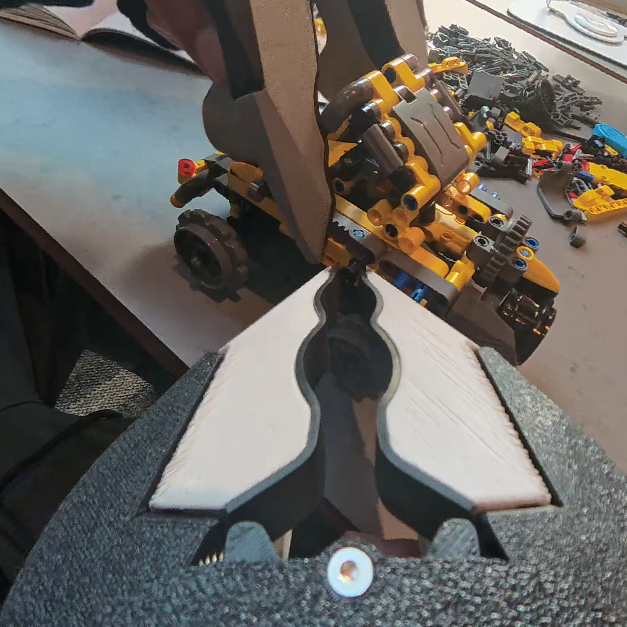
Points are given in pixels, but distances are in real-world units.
distance from the spot at (206, 230) to the spot at (359, 543) is roughly 13.7 centimeters
Between the spot at (206, 230) and the spot at (264, 24), the object deeper in the scene is the spot at (206, 230).
The depth of the spot at (302, 1) is 13.0 centimeters.
Looking through the camera, the spot at (481, 427) is about 7.4 centimeters away.
Looking through the camera, the spot at (437, 186) is about 13.8 centimeters away.
The distance separating the spot at (264, 24) and the spot at (302, 1) is roughly 2.0 centimeters.
The camera sees the spot at (413, 120) at a depth of 13.9 centimeters.
